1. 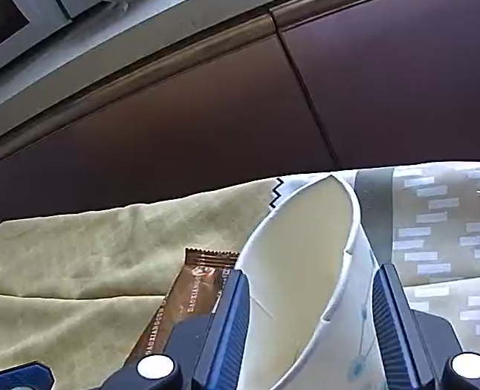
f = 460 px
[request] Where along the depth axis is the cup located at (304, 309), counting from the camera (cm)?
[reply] 16.0 cm
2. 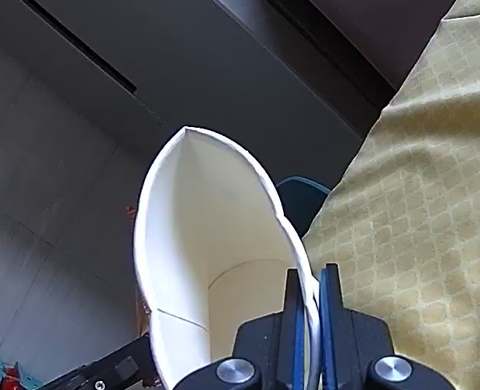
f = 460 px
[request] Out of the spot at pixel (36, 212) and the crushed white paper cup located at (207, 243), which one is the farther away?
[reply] the spot at pixel (36, 212)
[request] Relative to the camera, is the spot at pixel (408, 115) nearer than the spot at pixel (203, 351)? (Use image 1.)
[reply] no
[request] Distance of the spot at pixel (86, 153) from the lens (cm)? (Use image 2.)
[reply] 147.5 cm
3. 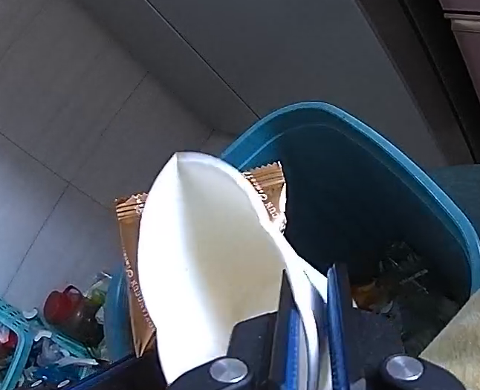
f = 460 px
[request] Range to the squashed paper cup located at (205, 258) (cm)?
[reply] 14.6 cm
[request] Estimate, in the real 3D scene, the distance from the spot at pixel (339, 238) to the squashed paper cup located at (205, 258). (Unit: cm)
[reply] 23.7 cm
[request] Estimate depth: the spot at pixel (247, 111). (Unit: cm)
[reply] 116.1 cm
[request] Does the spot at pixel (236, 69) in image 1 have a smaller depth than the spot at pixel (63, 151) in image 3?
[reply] yes
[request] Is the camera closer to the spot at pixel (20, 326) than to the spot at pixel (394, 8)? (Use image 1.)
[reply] yes
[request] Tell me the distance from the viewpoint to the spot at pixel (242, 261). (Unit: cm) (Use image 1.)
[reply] 15.4 cm
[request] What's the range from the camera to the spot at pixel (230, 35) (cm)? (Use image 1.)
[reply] 47.7 cm
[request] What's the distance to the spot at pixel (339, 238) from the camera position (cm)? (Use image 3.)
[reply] 36.4 cm
